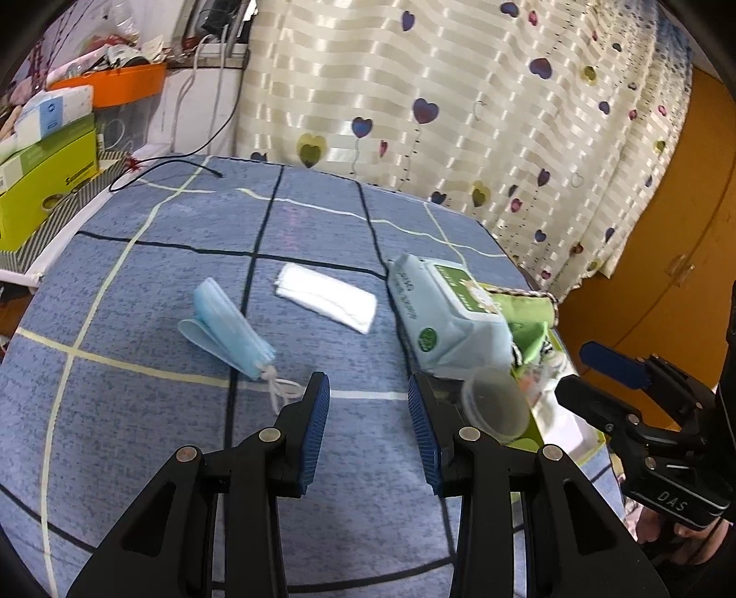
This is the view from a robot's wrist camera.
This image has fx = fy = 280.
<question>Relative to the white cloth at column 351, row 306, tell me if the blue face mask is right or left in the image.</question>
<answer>left</answer>
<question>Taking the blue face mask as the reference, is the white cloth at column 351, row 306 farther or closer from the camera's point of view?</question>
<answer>farther</answer>
